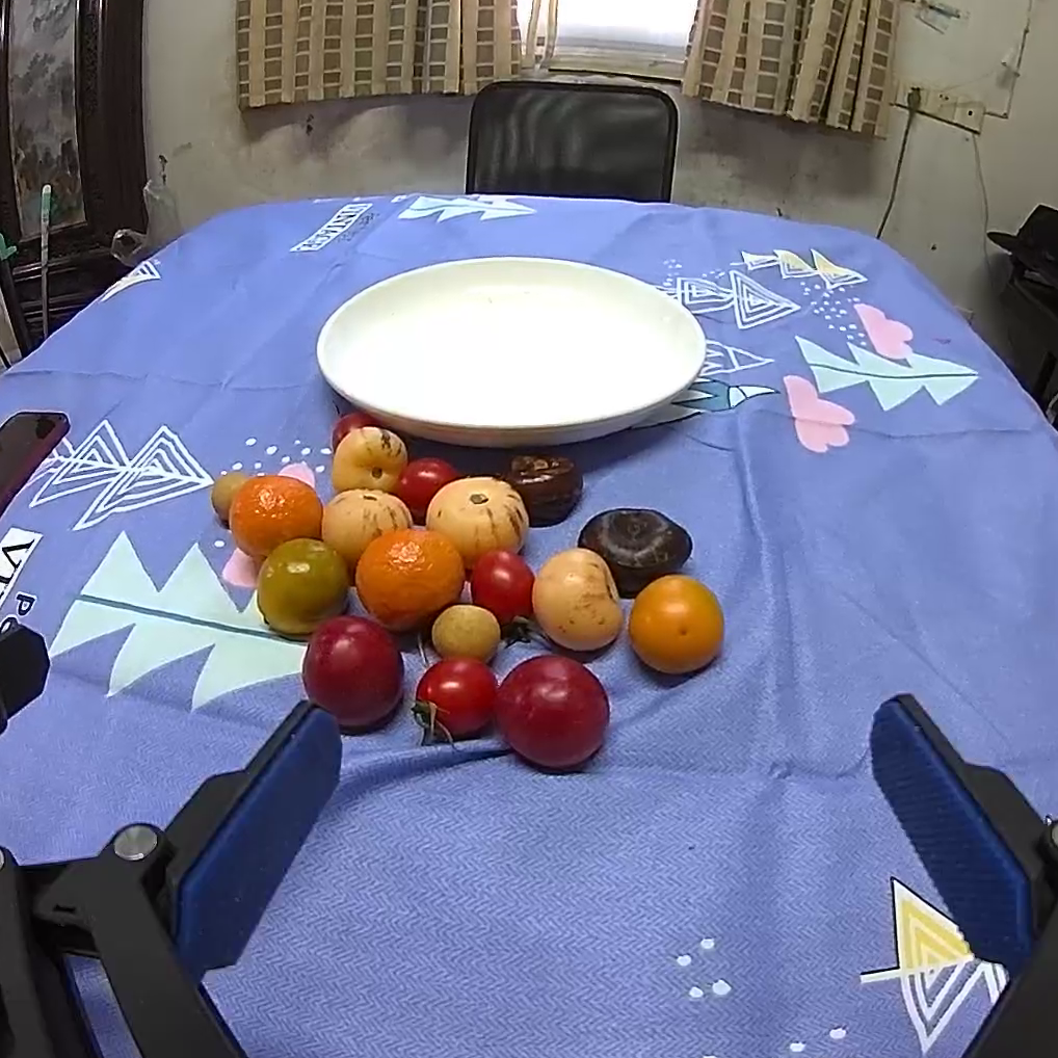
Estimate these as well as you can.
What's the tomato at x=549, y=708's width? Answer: 3.9cm
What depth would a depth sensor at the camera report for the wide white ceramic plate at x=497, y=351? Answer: 43.2cm
